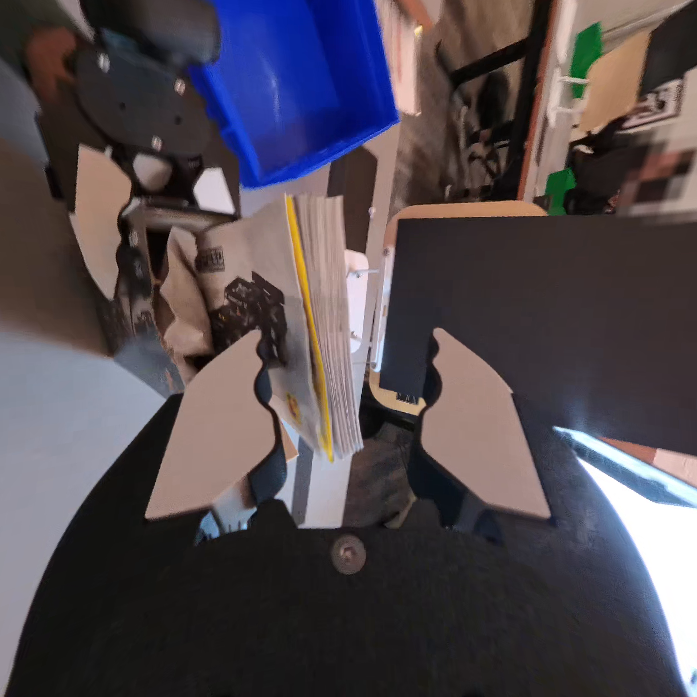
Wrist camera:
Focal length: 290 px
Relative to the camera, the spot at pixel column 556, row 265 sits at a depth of 39.4 cm.
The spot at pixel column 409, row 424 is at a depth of 177.0 cm.
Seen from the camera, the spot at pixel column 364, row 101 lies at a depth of 49.3 cm.
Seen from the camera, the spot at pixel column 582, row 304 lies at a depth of 38.6 cm.
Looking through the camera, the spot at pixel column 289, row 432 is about 60.5 cm away.
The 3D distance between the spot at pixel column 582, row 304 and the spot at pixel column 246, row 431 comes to 46.4 cm.
